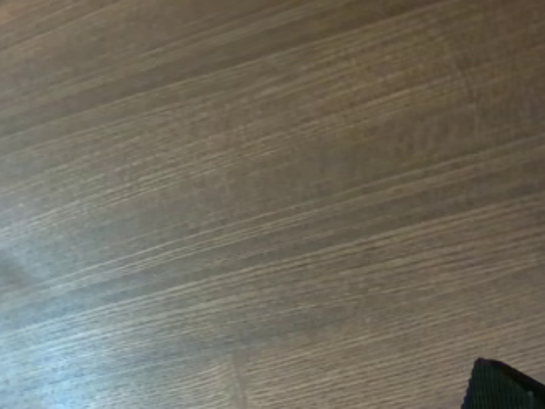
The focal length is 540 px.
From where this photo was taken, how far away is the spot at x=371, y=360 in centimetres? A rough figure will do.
29

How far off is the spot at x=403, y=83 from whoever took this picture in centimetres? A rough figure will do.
32

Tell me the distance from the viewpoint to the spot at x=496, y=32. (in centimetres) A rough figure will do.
31

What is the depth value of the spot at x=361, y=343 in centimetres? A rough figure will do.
30

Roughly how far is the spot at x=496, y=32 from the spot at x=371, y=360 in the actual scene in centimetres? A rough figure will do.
19

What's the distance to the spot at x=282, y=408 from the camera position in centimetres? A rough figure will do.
30

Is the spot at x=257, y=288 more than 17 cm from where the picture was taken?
Yes

